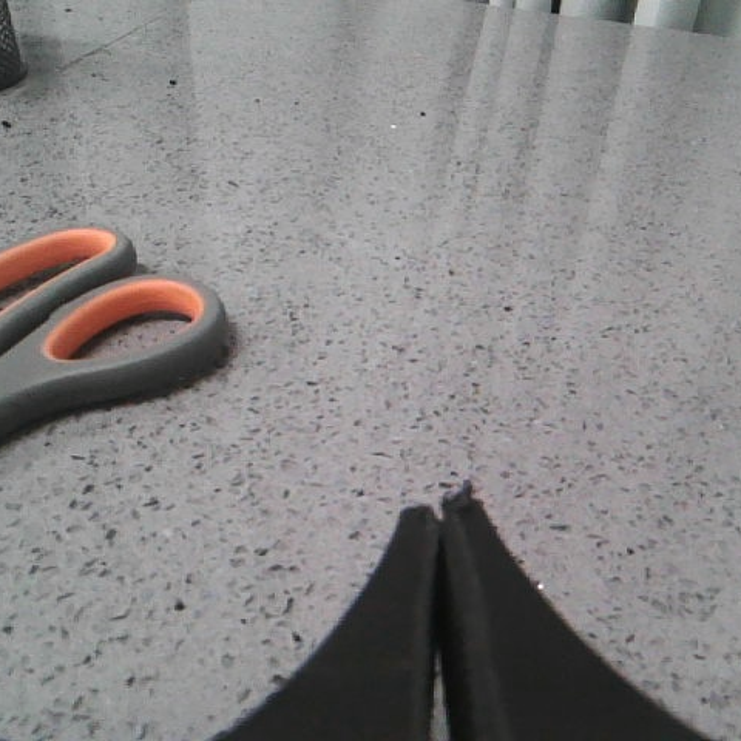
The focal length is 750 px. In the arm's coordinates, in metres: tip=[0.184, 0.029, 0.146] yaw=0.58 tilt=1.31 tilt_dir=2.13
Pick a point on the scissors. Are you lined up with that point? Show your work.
Scissors: at (14, 371)
Going straight down, the gripper lands at: (436, 695)
Offset right in the picture ≈ -0.100 m
Offset up in the picture ≈ 0.073 m
Picture right, in the arm's axes = (cos(yaw), sin(yaw)) = (cos(0.58), sin(0.58)) = (0.836, 0.548)
Picture up, in the arm's axes = (-sin(yaw), cos(yaw)) = (-0.548, 0.836)
Move = offset right × picture right + offset up × picture up = -0.100 × (0.836, 0.548) + 0.073 × (-0.548, 0.836) = (-0.124, 0.006) m
Target = tip + move = (0.184, 0.029) + (-0.124, 0.006) = (0.060, 0.035) m
Length of the move = √((-0.124)² + 0.006²) = 0.124 m
Lined up (within 0.02 m)? 0.124 ≥ 0.02, so no
